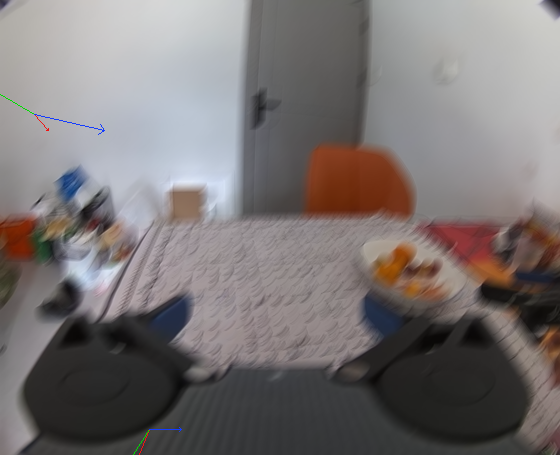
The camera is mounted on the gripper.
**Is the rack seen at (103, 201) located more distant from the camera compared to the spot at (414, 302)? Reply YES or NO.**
YES.

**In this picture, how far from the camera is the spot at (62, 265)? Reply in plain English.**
Its depth is about 1.51 m.

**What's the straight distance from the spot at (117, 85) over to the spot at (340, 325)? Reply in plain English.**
1.90 m

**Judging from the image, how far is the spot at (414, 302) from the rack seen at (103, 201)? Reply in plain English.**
About 1.92 m apart.

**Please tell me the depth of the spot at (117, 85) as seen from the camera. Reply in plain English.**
I'd say 1.31 m.

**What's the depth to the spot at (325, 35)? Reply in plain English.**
Close to 1.43 m.

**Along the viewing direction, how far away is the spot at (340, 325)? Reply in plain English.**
0.33 m or so.

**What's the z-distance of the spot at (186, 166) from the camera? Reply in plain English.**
Maybe 1.68 m.

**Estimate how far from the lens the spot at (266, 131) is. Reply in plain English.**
It's roughly 1.67 m from the lens.

